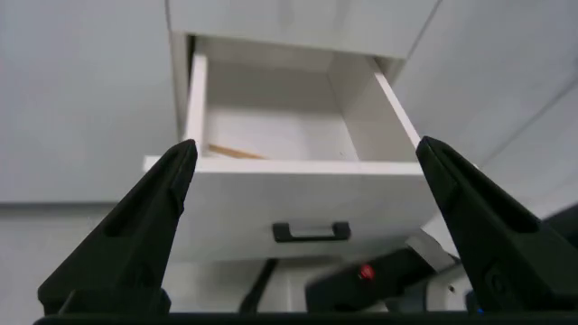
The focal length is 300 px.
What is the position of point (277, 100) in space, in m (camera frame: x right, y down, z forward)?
(-0.022, -0.138, 0.625)

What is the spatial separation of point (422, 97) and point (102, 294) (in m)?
0.618

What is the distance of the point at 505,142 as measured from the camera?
75.1 cm

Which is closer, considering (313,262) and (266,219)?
(266,219)

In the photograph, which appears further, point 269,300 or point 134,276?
point 269,300

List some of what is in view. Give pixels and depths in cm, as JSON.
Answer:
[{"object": "black drawer handle", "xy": [312, 232], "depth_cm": 40.8}]

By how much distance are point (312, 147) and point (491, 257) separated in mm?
498

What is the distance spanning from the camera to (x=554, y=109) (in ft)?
2.289

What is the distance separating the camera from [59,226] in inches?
27.66

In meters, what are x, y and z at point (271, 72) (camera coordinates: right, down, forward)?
(-0.038, -0.211, 0.669)

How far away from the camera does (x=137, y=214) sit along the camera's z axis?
9.1 cm

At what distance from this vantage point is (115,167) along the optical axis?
0.584 m

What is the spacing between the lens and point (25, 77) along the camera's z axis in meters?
0.419

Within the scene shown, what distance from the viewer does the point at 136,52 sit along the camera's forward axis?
0.418m

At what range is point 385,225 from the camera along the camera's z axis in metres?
0.443

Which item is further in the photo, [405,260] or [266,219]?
[405,260]

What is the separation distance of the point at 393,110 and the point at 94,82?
1.511 ft

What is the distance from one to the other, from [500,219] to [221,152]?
465 mm
